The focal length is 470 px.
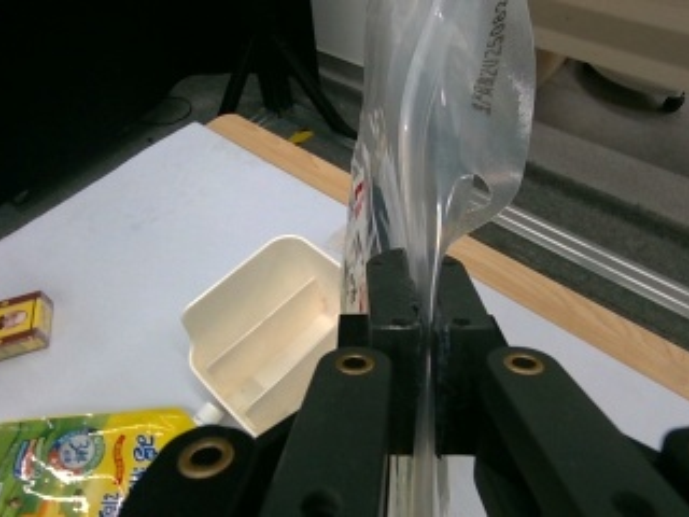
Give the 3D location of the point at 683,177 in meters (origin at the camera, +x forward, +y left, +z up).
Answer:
(1.348, -1.023, 0.244)

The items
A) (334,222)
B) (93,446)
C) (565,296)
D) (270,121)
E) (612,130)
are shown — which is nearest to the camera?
(93,446)

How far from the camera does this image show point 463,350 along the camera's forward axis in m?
0.078

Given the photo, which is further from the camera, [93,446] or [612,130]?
[612,130]

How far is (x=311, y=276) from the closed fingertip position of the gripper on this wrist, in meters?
0.337

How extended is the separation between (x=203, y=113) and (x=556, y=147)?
4.199 feet

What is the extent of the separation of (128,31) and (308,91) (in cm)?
57.3

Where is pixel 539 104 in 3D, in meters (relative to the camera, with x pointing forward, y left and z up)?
(1.633, -0.698, 0.551)

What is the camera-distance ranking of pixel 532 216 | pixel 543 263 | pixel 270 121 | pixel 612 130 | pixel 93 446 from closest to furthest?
pixel 93 446 → pixel 543 263 → pixel 532 216 → pixel 612 130 → pixel 270 121

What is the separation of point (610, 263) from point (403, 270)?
127.4cm

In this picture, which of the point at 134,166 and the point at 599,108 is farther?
the point at 599,108

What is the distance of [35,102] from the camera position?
135.5 cm

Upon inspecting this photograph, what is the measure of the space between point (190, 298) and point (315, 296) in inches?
5.97

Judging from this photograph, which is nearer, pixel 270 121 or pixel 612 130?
pixel 612 130

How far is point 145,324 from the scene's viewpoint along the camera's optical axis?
0.495m

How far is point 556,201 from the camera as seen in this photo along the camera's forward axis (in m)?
1.345

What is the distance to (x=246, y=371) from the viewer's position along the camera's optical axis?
16.78 inches

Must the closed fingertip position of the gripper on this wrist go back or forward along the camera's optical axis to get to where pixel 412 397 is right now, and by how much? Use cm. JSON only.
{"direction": "back", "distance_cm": 3.0}

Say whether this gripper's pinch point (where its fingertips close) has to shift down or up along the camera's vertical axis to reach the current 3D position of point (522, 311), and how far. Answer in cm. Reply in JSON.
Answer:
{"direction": "down", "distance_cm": 4.4}

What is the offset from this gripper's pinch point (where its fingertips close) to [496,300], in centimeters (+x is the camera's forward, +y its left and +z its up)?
(35.6, -14.0, -3.4)

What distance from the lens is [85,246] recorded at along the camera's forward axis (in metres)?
0.572

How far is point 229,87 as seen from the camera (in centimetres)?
158.2

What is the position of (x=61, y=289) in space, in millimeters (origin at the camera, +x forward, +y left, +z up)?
(535, 315, -35)

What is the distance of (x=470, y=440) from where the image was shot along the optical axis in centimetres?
8.1

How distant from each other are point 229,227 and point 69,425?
0.853 feet

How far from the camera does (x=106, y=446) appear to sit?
39.9cm

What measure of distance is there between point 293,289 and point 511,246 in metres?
0.935
